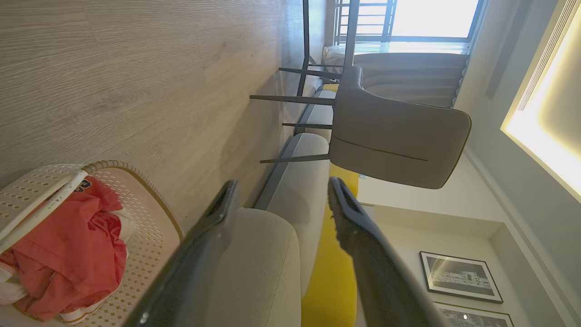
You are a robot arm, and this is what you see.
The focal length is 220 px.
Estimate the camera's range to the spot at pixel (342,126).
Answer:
I'd estimate 105.9cm.
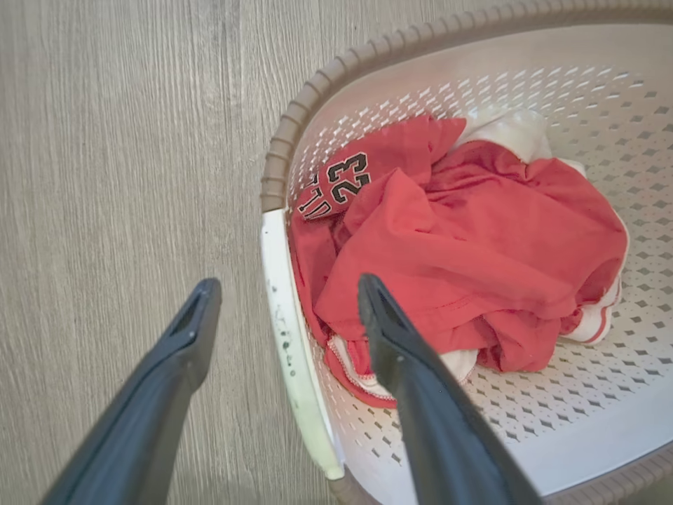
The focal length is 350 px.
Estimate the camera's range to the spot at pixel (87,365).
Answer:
I'd estimate 26.1cm.
